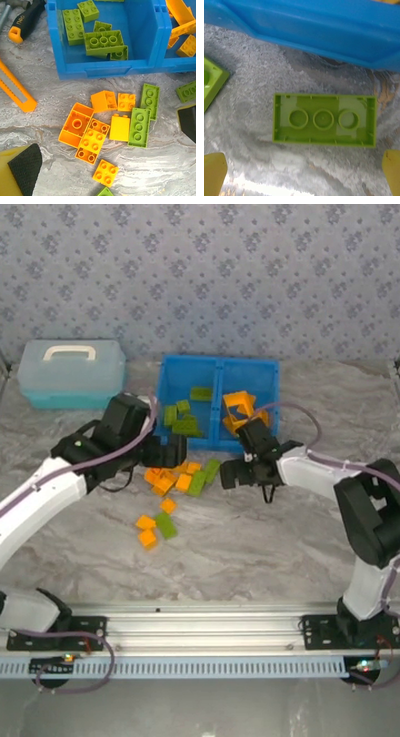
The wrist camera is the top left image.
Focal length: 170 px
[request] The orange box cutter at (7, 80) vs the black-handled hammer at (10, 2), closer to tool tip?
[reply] orange box cutter
